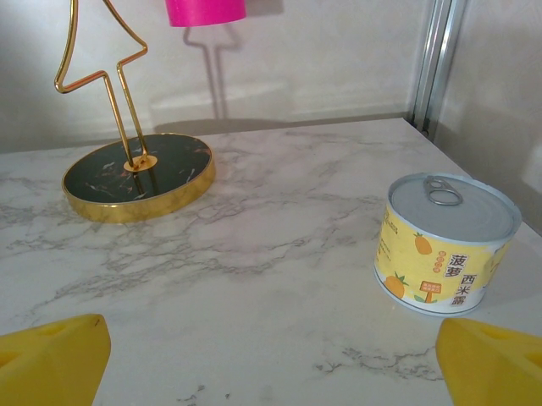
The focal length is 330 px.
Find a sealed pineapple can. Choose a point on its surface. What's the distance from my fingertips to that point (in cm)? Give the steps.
Where the fingertips would meet: at (272, 334), depth ≈ 9.3 cm
Sealed pineapple can: at (445, 245), depth ≈ 18.1 cm
Forward = object depth - fingertip depth = 18.1 - 9.3 = 8.8 cm
Right of the fingertips ≈ 9.4 cm
Down from the fingertips ≈ -1.4 cm
Total distance = √(forward² + right² + down²) = √(8.8² + 9.4² + (-1.4)²) = 13.0 cm
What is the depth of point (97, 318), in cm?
8.9
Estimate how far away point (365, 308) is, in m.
0.217
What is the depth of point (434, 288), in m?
0.199
